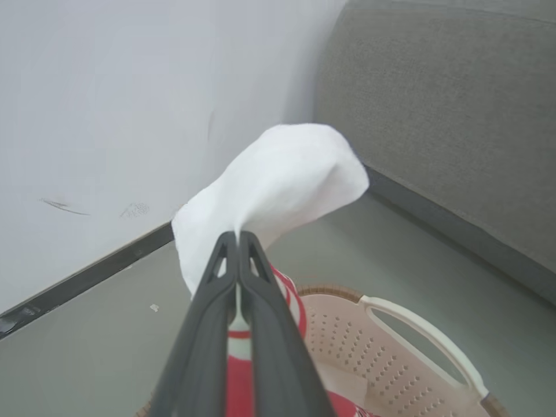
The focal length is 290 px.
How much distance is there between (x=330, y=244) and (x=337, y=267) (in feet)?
0.15

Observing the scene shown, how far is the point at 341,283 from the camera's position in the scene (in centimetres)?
45.7

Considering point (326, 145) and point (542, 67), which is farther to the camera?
point (542, 67)

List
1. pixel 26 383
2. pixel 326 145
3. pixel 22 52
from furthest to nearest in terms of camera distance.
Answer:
pixel 26 383
pixel 22 52
pixel 326 145

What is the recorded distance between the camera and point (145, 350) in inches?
15.67

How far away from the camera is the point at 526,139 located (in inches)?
11.21

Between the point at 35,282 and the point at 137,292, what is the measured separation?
0.16 metres

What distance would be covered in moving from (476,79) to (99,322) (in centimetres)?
59.2

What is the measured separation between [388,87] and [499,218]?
0.20 m

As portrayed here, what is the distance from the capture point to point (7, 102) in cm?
26.7

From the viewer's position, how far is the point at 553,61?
251 millimetres

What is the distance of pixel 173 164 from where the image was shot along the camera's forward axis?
444 millimetres

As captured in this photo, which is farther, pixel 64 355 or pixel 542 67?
pixel 64 355

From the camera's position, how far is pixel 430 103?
0.34 meters

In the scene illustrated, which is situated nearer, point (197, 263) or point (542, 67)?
point (197, 263)

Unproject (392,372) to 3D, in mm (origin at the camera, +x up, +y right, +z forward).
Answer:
(-158, 110, 289)

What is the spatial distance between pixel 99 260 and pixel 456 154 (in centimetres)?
54.7

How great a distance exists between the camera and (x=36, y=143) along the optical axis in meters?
0.31

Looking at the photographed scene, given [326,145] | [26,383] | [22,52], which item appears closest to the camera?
[326,145]

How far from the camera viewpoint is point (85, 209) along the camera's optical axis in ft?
1.30

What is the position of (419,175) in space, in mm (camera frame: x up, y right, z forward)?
(45, 188, 402)

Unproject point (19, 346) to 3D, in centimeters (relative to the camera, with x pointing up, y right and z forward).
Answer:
(-22.6, -41.8, 40.7)
